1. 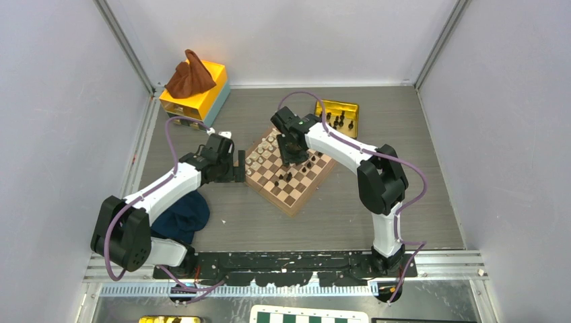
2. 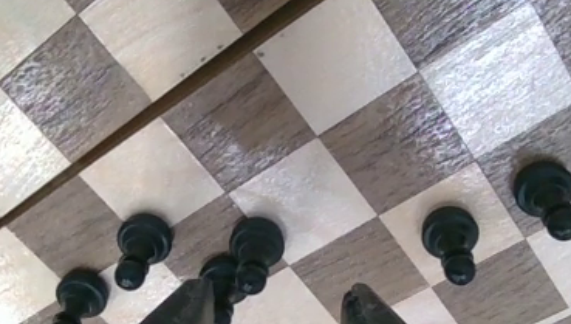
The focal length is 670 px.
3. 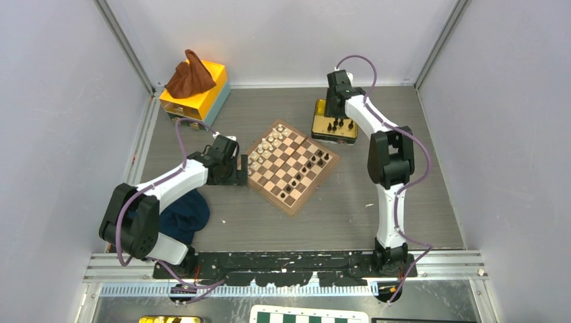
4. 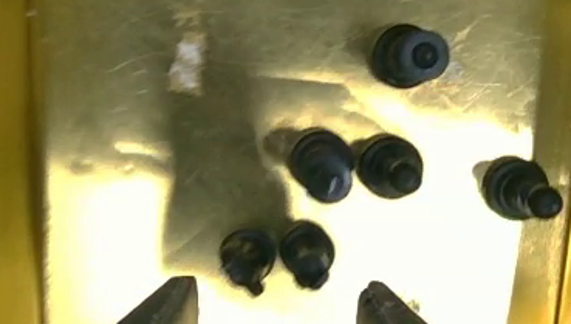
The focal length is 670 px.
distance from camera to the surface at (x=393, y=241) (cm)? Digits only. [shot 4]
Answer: 21.5
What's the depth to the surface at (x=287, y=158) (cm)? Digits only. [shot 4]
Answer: 21.3
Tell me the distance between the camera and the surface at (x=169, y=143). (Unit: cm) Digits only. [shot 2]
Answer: 18.1
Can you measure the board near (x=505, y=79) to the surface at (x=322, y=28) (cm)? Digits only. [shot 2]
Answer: 4.7
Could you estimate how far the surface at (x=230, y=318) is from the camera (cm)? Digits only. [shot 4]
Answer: 21.9
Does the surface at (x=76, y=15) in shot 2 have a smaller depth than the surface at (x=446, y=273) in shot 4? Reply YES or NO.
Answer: YES.
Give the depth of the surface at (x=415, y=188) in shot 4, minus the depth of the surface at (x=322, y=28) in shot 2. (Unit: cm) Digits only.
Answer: 3.4
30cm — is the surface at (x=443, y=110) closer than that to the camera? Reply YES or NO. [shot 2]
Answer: YES.
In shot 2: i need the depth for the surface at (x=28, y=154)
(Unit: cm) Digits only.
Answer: 18.6
